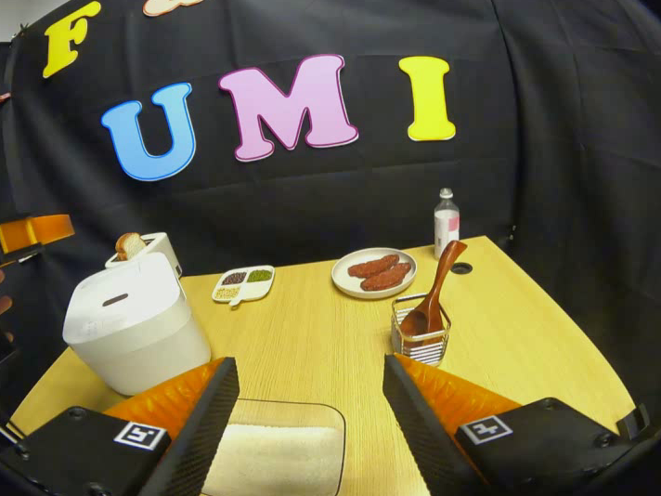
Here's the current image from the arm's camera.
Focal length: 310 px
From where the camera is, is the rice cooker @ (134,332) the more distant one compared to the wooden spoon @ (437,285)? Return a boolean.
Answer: False
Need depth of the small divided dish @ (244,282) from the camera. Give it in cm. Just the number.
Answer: 74.7
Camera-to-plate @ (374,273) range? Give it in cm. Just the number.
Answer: 70.0
